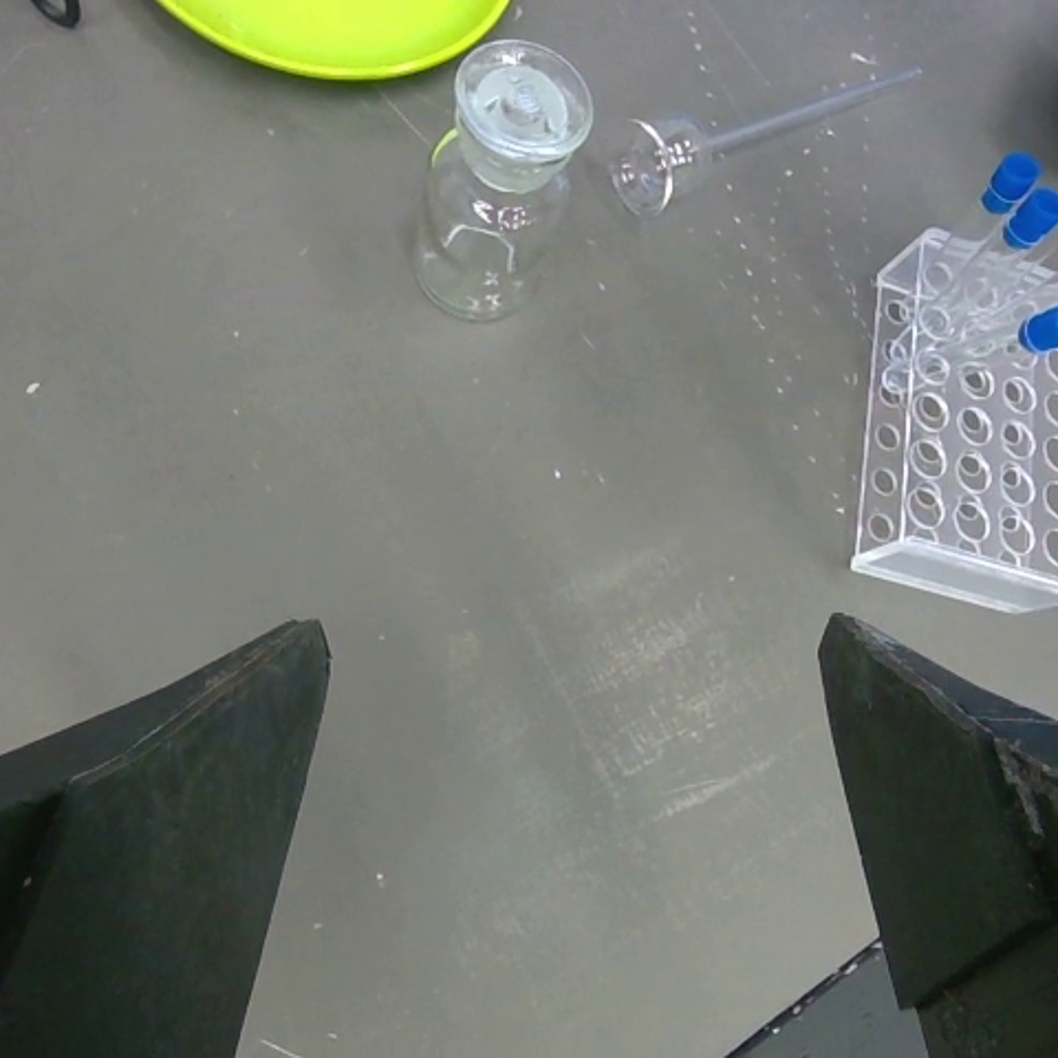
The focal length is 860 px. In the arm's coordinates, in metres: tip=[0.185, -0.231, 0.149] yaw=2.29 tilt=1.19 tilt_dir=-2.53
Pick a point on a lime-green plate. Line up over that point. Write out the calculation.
Lime-green plate: pixel (311, 38)
Going straight down, the gripper lands at: (459, 714)
Offset right in the picture ≈ -0.067 m
Offset up in the picture ≈ 0.239 m
Picture right, in the arm's axes = (cos(yaw), sin(yaw)) = (cos(2.29), sin(2.29)) = (-0.659, 0.752)
Picture up, in the arm's axes = (-sin(yaw), cos(yaw)) = (-0.752, -0.659)
Move = offset right × picture right + offset up × picture up = -0.067 × (-0.659, 0.752) + 0.239 × (-0.752, -0.659) = (-0.136, -0.208) m
New position = tip + move = (0.185, -0.231) + (-0.136, -0.208) = (0.049, -0.439) m
Distance to move = √((-0.136)² + (-0.208)²) = 0.249 m
Lined up to begin with (within 0.02 m)? 0.249 ≥ 0.02, so no
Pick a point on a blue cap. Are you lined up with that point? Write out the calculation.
Blue cap: pixel (1021, 170)
Going straight down, the gripper lands at: (459, 714)
Offset right in the picture ≈ 0.161 m
Offset up in the picture ≈ 0.167 m
Picture right, in the arm's axes = (cos(yaw), sin(yaw)) = (cos(2.29), sin(2.29)) = (-0.659, 0.752)
Picture up, in the arm's axes = (-sin(yaw), cos(yaw)) = (-0.752, -0.659)
Move = offset right × picture right + offset up × picture up = 0.161 × (-0.659, 0.752) + 0.167 × (-0.752, -0.659) = (-0.232, 0.011) m
New position = tip + move = (0.185, -0.231) + (-0.232, 0.011) = (-0.047, -0.220) m
Distance to move = √((-0.232)² + 0.011²) = 0.232 m
Lined up (within 0.02 m)? 0.232 ≥ 0.02, so no
